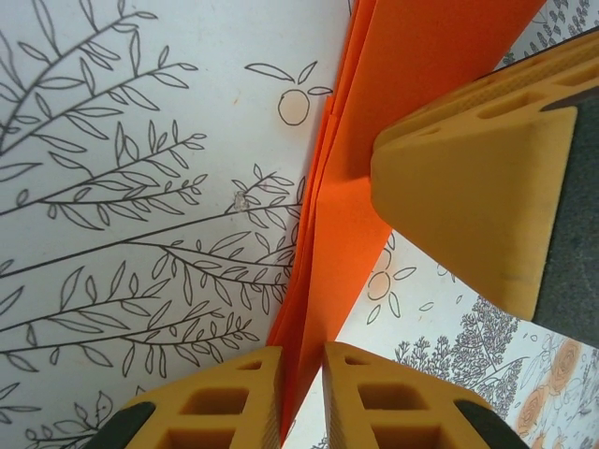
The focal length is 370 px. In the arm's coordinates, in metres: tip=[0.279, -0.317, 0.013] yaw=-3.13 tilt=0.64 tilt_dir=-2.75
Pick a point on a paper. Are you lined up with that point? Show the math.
Paper: at (393, 75)
Spot straight below the gripper: (300, 359)
Offset right in the picture ≈ 0.031 m
Offset up in the picture ≈ 0.071 m
Picture right, in the arm's axes = (cos(yaw), sin(yaw)) = (cos(-3.13), sin(-3.13)) = (-1.000, -0.012)
Picture up, in the arm's axes = (-sin(yaw), cos(yaw)) = (0.012, -1.000)
Move = offset right × picture right + offset up × picture up = 0.031 × (-1.000, -0.012) + 0.071 × (0.012, -1.000) = (-0.030, -0.071) m
Target = tip + move = (0.279, -0.317) + (-0.030, -0.071) = (0.249, -0.388) m
Length of the move = √((-0.030)² + (-0.071)²) = 0.077 m
Lined up (within 0.02 m)? 0.077 ≥ 0.02, so no
